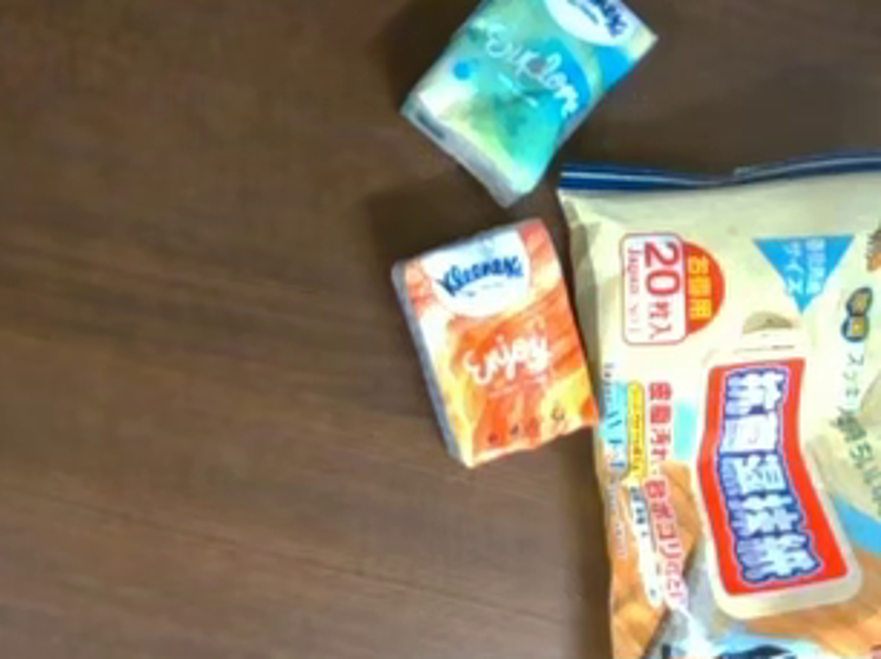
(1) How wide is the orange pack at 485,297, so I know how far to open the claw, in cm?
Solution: approximately 5.3 cm
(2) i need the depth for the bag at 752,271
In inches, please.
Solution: approximately 12.6 in
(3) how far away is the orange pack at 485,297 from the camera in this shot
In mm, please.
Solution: approximately 311 mm
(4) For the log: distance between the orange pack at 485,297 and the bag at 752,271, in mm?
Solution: approximately 94 mm
